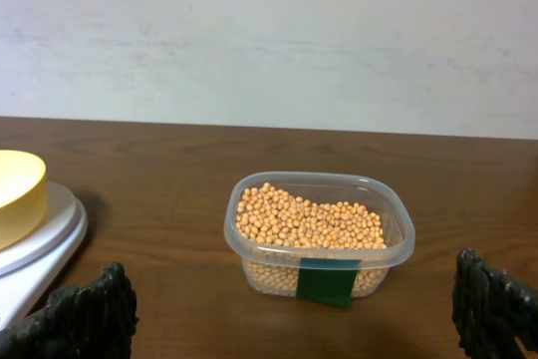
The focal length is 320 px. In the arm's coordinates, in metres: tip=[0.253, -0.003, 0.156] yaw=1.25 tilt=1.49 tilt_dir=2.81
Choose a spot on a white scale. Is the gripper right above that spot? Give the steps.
White scale: at (28, 244)
Where the gripper would land: below the picture
Error right in the picture ≈ -0.217 m
Error up in the picture ≈ 0.149 m
Picture right, in the arm's axes = (cos(yaw), sin(yaw)) = (cos(1.25), sin(1.25)) = (0.315, 0.949)
Picture up, in the arm's axes = (-sin(yaw), cos(yaw)) = (-0.949, 0.315)
Move = error right × picture right + error up × picture up = -0.217 × (0.315, 0.949) + 0.149 × (-0.949, 0.315) = (-0.210, -0.159) m
New position = tip + move = (0.253, -0.003) + (-0.210, -0.159) = (0.043, -0.162) m
Length of the move = √((-0.210)² + (-0.159)²) = 0.263 m
Lined up (within 0.02 m)? 0.263 ≥ 0.02, so no
